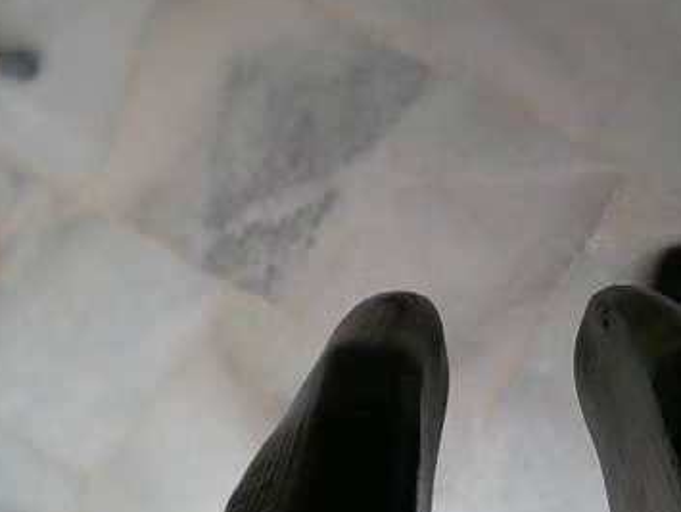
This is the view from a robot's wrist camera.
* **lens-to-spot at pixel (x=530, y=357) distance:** 65.8 cm
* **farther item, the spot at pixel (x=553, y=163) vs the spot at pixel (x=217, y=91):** the spot at pixel (x=217, y=91)
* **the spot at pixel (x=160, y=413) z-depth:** 77.9 cm
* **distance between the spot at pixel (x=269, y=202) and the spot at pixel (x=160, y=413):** 22.9 cm
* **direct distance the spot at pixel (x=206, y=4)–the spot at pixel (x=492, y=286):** 37.4 cm
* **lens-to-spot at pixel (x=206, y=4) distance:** 76.2 cm
